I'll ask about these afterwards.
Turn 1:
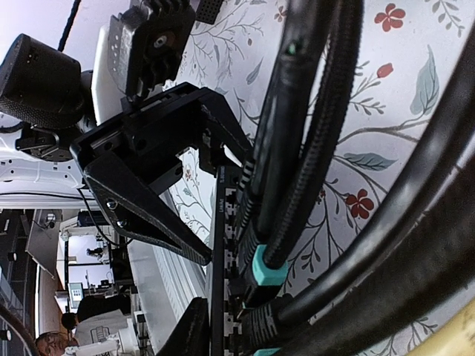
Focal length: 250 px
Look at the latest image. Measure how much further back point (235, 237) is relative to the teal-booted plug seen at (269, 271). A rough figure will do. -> About 0.04 meters.
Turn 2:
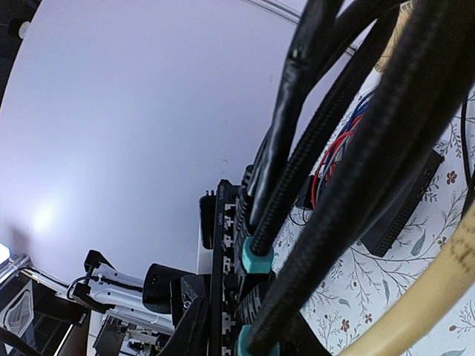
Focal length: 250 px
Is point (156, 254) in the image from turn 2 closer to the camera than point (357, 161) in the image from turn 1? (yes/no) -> No.
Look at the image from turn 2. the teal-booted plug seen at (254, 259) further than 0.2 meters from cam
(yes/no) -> No.
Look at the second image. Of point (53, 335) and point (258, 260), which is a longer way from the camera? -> Point (53, 335).
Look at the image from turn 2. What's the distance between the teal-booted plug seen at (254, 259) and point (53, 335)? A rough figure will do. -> About 5.07 meters.
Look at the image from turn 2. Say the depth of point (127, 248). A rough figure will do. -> About 0.66 meters.
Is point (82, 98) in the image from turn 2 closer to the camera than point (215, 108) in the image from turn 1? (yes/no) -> No.
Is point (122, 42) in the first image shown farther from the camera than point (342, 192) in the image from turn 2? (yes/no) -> Yes.
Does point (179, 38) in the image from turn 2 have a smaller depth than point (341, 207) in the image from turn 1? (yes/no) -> No.
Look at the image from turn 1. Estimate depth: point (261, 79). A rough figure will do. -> About 0.18 meters.
